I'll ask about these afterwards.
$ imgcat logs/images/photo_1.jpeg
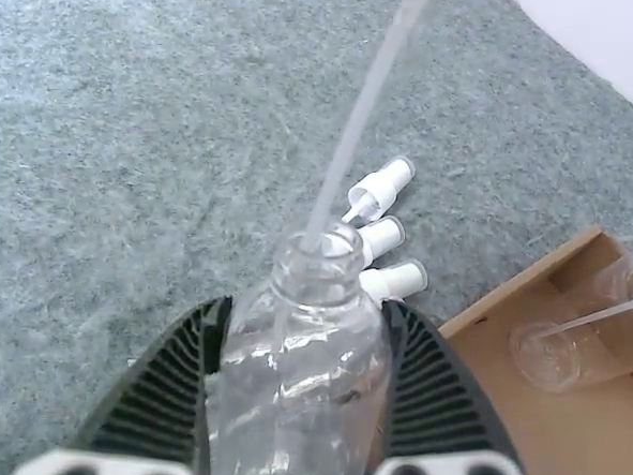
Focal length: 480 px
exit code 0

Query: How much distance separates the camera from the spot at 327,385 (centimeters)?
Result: ~12.1 centimeters
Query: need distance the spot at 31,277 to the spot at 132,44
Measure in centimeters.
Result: ~17.9 centimeters
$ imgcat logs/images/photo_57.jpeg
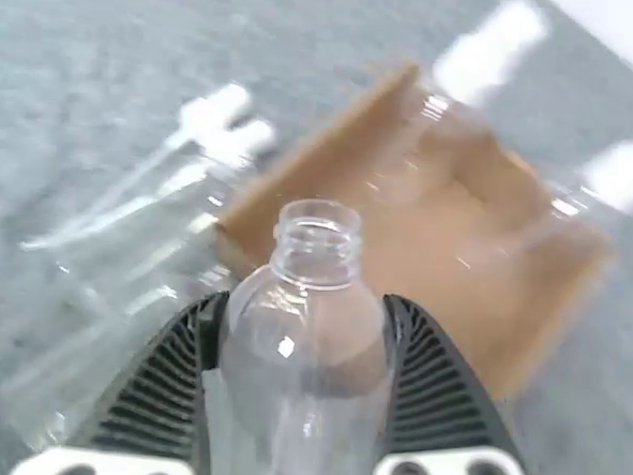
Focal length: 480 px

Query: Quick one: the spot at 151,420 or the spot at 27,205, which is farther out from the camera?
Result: the spot at 27,205
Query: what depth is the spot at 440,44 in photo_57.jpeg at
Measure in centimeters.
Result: ~39.8 centimeters
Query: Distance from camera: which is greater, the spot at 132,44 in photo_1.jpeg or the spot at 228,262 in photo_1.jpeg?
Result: the spot at 132,44 in photo_1.jpeg
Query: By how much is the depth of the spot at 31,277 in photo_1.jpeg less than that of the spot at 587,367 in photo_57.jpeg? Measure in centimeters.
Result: 7.3 centimeters
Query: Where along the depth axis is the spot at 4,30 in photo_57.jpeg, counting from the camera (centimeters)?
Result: ~32.3 centimeters
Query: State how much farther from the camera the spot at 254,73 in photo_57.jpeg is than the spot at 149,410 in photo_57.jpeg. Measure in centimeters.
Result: ~26.0 centimeters
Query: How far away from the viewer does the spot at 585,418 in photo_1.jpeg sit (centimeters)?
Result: ~25.4 centimeters
